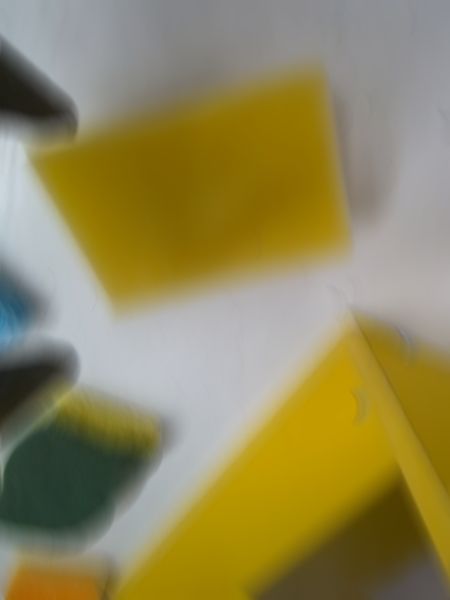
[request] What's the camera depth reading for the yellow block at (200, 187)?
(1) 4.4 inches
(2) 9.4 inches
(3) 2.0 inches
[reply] (1)
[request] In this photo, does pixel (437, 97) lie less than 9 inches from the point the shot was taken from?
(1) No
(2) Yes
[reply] (2)
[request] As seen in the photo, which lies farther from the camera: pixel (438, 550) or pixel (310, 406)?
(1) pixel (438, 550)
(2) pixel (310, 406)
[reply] (2)
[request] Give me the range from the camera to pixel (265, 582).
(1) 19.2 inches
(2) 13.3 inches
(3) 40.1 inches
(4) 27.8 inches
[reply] (2)
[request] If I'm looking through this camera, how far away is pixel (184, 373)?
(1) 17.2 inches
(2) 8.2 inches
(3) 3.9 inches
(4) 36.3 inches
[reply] (2)
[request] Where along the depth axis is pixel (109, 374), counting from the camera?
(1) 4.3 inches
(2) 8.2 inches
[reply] (2)
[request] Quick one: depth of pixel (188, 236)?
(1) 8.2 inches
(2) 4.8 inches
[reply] (2)
